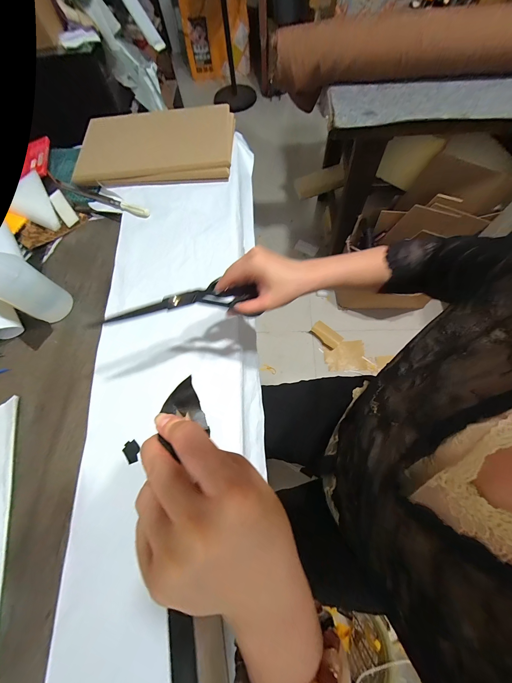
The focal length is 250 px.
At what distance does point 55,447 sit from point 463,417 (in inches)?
22.17

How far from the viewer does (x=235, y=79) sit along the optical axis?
6.540ft

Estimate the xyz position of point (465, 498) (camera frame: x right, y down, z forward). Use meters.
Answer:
(0.149, 0.112, 0.180)

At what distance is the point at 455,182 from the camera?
2.948 ft

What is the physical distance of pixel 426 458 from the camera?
0.224 meters

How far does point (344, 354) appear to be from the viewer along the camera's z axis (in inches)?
46.25

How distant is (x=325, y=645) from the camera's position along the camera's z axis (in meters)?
0.161

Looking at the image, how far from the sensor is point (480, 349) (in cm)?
21.6

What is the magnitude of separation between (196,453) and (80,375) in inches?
17.46

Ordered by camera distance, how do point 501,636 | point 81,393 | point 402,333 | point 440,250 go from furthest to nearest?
point 402,333
point 81,393
point 440,250
point 501,636

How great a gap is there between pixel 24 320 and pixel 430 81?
3.751 feet

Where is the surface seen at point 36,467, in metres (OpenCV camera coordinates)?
(-0.355, 0.204, 0.407)

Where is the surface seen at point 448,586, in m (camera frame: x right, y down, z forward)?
(0.137, 0.173, 0.179)

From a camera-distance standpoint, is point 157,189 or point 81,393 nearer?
point 81,393

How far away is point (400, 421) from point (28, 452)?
0.557 metres

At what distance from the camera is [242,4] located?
1.753m

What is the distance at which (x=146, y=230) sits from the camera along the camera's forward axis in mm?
599

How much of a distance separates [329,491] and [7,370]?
0.643 metres

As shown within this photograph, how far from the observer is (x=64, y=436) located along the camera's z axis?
430 millimetres

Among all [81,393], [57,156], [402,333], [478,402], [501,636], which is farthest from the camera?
[402,333]

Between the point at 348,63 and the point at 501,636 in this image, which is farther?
the point at 348,63

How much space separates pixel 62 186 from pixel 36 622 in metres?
0.878

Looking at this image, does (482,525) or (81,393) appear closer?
(482,525)
